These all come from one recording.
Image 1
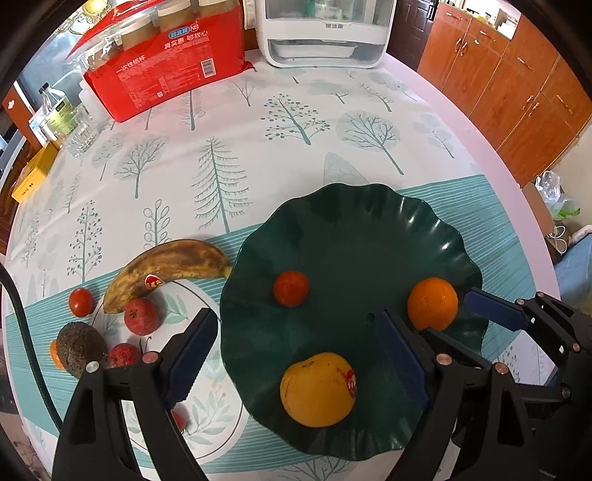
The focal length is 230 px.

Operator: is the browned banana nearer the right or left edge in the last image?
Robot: left
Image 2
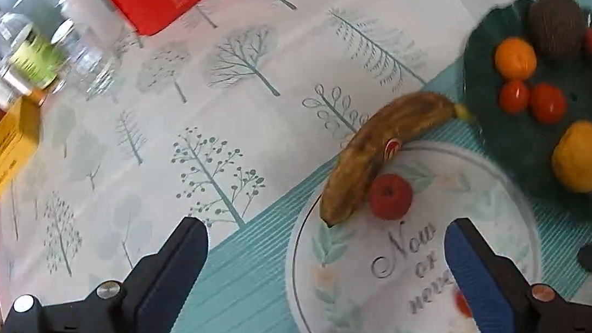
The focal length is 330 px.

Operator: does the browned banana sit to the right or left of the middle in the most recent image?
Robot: right
